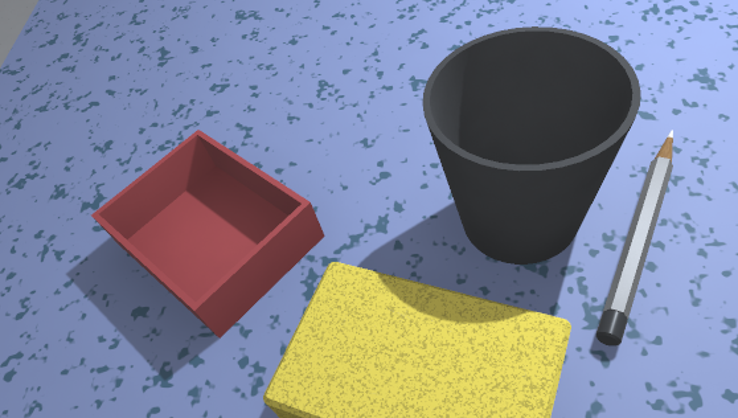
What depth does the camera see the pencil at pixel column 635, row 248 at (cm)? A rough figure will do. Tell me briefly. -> Depth: 26 cm.
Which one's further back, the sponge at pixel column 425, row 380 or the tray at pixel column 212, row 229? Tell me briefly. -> the tray
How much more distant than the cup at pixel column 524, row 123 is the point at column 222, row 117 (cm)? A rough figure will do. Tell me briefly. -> Around 10 cm deeper.
